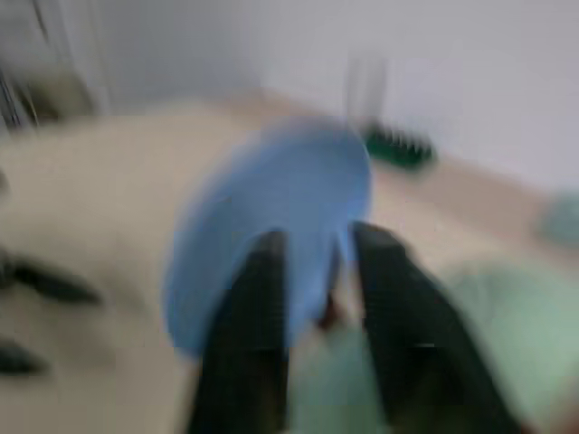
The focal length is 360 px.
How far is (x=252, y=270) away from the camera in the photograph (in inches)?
2.96

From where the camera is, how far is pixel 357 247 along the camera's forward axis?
0.081 metres

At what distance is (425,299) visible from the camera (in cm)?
6.7

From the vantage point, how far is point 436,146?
2.193 feet

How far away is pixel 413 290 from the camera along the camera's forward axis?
0.069 metres

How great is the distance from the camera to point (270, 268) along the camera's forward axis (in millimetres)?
76
